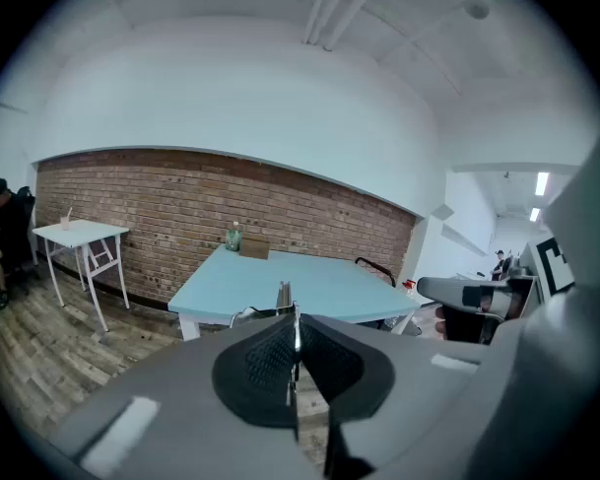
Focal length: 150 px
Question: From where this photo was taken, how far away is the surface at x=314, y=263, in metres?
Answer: Estimated at 1.093 metres.

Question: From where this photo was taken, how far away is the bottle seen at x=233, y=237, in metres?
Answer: Estimated at 0.925 metres.

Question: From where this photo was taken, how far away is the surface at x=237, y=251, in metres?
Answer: Estimated at 0.965 metres.

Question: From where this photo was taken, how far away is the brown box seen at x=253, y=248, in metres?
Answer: Estimated at 0.913 metres.

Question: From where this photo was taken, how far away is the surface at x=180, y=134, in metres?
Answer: Estimated at 0.719 metres.

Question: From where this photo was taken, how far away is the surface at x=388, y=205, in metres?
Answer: Estimated at 1.453 metres.

